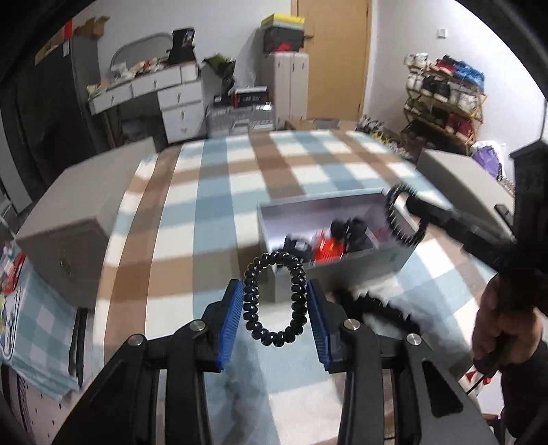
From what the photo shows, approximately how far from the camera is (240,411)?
141 millimetres

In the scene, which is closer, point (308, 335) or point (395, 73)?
point (308, 335)

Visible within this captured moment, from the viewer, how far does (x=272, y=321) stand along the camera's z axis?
0.209 metres

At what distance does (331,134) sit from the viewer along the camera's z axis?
0.587 m

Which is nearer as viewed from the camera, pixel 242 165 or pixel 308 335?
pixel 308 335

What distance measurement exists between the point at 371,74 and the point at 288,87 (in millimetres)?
1270

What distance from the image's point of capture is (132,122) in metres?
1.342

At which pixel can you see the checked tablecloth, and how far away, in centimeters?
[219, 192], 36.6 centimeters

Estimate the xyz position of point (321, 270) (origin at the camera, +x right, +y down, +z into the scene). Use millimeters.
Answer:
(44, 33, 191)

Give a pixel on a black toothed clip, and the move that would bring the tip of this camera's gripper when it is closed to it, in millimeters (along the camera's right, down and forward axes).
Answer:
[380, 308], offset (119, 49, 74)

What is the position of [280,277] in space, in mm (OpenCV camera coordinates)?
(5, 37, 182)

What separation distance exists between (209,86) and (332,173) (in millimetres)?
1770

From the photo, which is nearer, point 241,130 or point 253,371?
point 253,371

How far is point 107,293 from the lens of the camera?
8.46 inches

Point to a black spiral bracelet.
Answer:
[274,299]

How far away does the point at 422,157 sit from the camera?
18.26 inches

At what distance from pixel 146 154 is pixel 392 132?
83.19 inches

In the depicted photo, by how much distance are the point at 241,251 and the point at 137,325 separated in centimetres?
16.6

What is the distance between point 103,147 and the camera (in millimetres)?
1278

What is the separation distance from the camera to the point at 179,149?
510 mm
